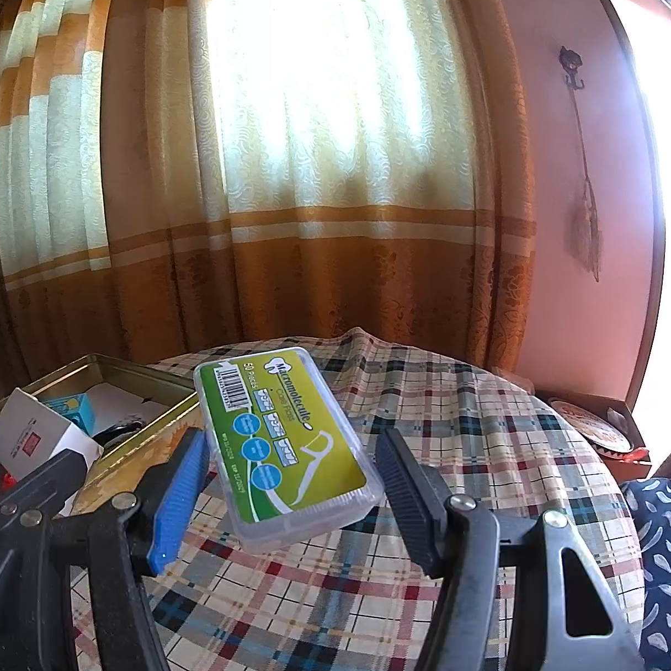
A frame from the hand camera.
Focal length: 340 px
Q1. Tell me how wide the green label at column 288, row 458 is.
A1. roughly 4.1 cm

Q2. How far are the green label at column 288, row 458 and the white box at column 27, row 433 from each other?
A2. My estimate is 12.6 cm.

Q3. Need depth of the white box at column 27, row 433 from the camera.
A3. About 12.2 cm.

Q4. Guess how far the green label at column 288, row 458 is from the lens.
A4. 10.7 cm, roughly.

